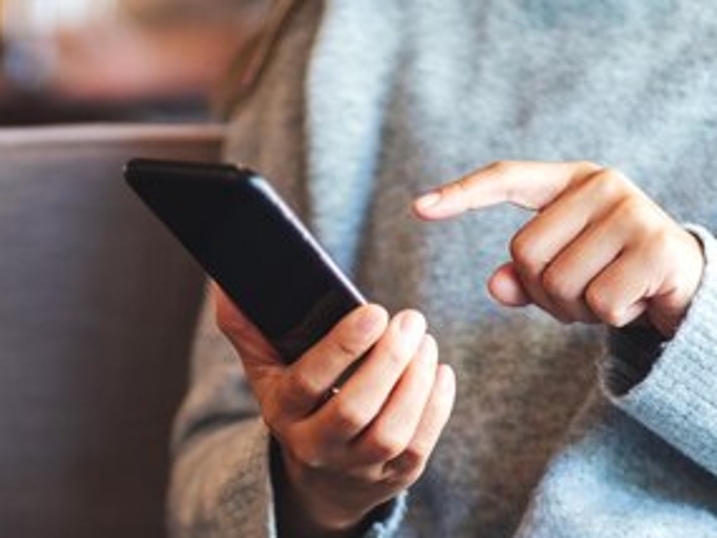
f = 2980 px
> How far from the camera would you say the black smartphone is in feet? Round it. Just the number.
5
